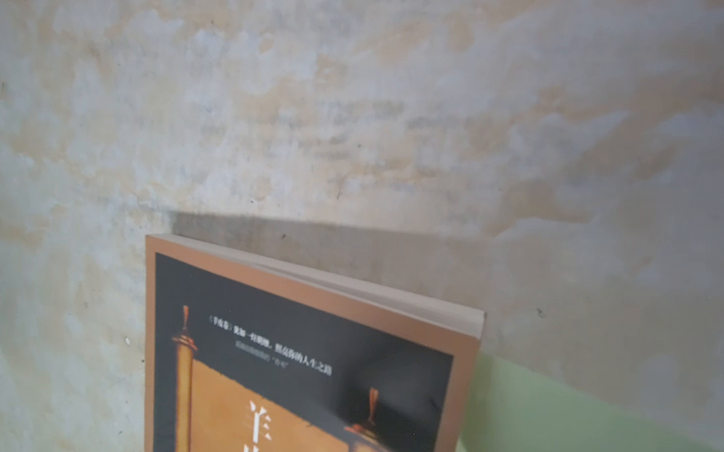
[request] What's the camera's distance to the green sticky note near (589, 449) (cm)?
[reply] ~10.1 centimeters
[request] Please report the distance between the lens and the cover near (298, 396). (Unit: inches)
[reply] ~4.4 inches
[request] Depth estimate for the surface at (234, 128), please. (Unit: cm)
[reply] ~14.8 centimeters
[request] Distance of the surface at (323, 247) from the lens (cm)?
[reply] ~13.4 centimeters
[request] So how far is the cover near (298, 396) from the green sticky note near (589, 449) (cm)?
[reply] ~9.4 centimeters
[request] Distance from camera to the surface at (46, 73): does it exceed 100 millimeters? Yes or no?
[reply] yes
